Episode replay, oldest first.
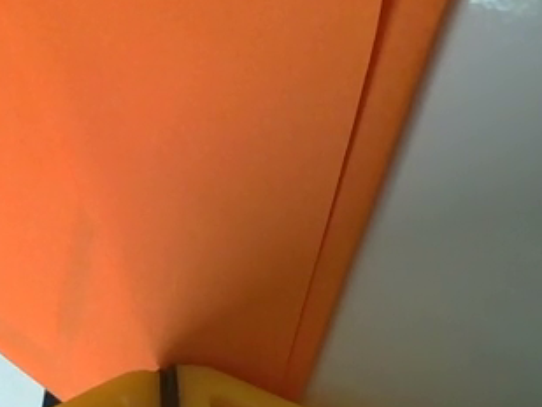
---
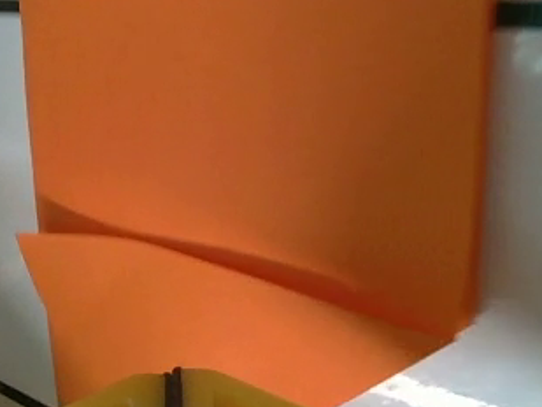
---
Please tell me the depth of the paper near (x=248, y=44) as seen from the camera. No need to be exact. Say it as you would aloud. twelve centimetres
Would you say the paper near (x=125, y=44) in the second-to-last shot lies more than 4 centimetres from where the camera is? yes
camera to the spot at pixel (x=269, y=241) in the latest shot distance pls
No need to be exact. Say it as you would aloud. thirteen centimetres
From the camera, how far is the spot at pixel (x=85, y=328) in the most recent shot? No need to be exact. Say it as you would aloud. fifteen centimetres
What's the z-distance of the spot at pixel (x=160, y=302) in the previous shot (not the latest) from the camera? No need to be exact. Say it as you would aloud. nine centimetres
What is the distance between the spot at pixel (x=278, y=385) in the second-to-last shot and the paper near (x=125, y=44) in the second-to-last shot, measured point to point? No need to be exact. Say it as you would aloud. five centimetres
